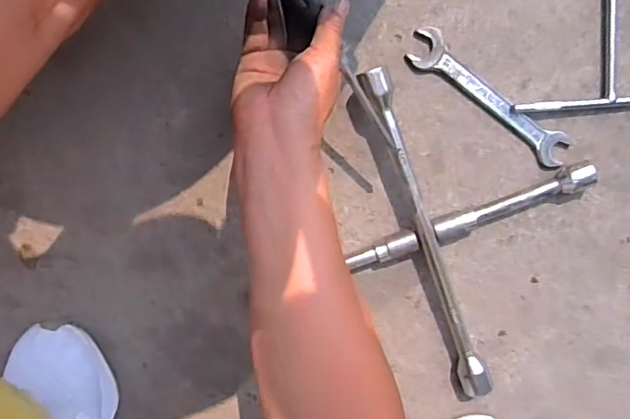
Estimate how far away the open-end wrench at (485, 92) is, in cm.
53.4
